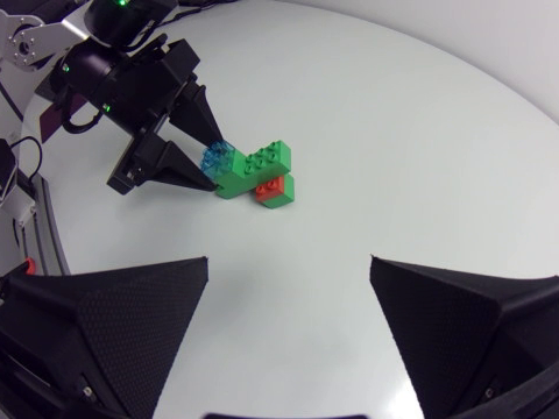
the red brick at pixel 274,190 z-depth ... 27.4cm
the blue brick at pixel 217,157 ↔ the green brick at pixel 262,163 distance ... 5.0cm
the red brick at pixel 274,190 distance from the spot at pixel 351,261 ... 10.9cm
